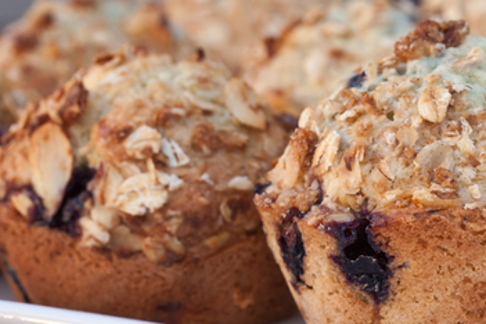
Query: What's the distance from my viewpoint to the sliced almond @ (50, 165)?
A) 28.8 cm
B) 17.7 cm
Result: A)
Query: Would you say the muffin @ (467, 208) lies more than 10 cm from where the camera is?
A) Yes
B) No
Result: A)
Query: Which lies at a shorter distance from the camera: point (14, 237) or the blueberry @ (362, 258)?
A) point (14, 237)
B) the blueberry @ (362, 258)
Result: B)
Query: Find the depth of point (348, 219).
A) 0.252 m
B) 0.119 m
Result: A)
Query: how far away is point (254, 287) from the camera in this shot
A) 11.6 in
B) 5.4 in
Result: A)
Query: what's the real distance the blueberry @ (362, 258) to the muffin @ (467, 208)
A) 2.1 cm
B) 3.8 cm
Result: A)
